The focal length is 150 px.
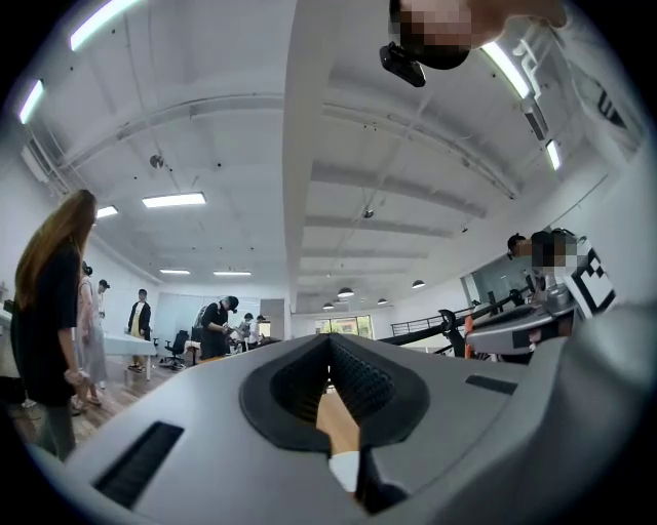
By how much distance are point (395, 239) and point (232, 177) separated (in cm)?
514.8

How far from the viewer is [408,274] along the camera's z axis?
24.574ft

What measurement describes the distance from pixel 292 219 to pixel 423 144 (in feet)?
8.153

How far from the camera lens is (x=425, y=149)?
7.494ft

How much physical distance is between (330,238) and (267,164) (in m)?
2.908

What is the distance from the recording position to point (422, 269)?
6791 mm

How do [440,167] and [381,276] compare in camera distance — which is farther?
[381,276]

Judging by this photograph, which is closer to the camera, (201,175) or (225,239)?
(201,175)

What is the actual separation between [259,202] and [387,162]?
9.410 ft

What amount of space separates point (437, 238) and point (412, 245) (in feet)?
3.648

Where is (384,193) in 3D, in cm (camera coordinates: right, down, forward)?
(131.1, -161.2, 336.0)

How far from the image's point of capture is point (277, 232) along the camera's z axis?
4.340 meters

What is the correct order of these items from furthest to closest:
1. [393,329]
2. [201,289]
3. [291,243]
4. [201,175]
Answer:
[393,329] > [201,289] > [201,175] > [291,243]

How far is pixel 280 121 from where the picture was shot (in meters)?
1.807

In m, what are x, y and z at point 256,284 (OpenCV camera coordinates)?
(-2.989, 0.949, 6.030)

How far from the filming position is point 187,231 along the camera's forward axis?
11.915ft

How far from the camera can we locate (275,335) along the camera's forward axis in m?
5.611

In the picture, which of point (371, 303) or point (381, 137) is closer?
point (381, 137)

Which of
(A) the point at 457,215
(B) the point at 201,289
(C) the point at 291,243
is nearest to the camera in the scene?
(C) the point at 291,243

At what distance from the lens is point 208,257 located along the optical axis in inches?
199.95

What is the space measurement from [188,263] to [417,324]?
417.94 inches

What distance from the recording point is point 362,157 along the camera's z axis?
2499mm

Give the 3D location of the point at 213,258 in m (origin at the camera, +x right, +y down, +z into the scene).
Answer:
(-4.456, -0.105, 5.186)
